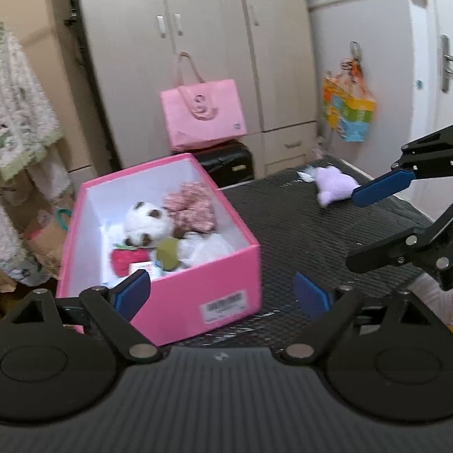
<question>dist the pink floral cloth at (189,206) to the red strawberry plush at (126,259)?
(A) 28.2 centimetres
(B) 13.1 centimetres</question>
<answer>B</answer>
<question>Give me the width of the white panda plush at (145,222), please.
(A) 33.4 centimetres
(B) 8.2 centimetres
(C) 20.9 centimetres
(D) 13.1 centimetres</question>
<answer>B</answer>
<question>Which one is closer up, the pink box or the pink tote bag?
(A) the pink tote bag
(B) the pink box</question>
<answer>B</answer>
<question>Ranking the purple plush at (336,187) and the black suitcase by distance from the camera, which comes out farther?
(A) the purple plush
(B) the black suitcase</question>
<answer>B</answer>
